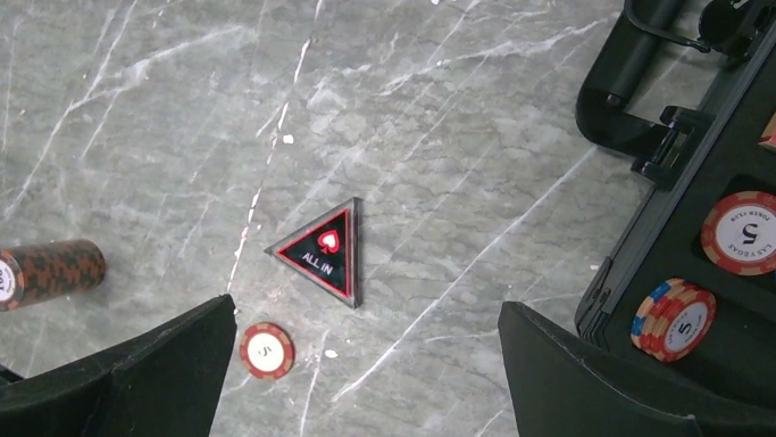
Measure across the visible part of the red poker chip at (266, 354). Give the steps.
Actual size ≈ 3.9 cm
Opposite edges: (266, 322), (266, 378)
Size in the image = 378 − 322 = 56 px
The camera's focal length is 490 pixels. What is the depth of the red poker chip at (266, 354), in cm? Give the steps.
Depth = focal length × actual size / size in the image = 490 × 3.9 / 56 = 34.1 cm
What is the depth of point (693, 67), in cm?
25.7
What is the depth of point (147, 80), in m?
0.338
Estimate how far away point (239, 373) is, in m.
0.346
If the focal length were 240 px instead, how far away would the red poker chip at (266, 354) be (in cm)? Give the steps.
Depth = focal length × actual size / size in the image = 240 × 3.9 / 56 = 16.7 cm
